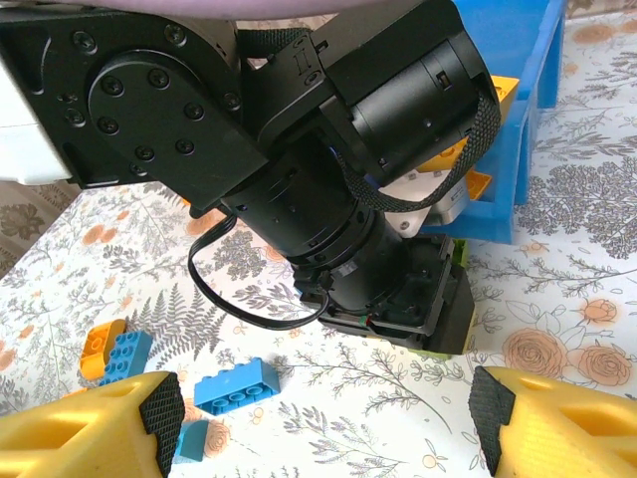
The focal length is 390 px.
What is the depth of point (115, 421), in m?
0.066
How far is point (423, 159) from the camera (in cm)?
16.5
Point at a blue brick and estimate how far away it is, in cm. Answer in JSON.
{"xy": [251, 382], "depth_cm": 30.5}
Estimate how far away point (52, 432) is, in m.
0.070
